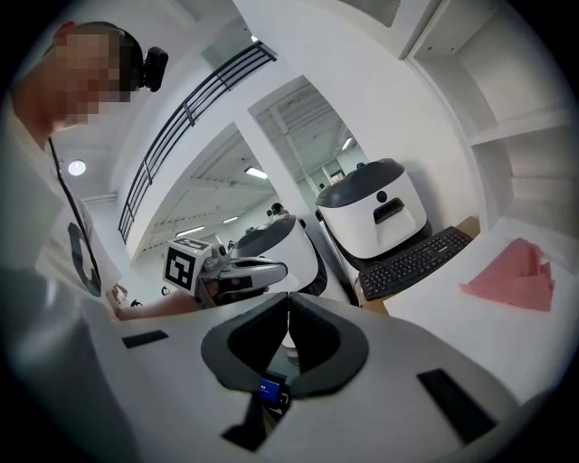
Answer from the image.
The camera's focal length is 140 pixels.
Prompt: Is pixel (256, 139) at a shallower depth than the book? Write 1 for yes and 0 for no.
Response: I can't answer that: there isn't a book in the photo.

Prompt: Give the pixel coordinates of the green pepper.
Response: I'd need a view that shows the green pepper, and this one doesn't.

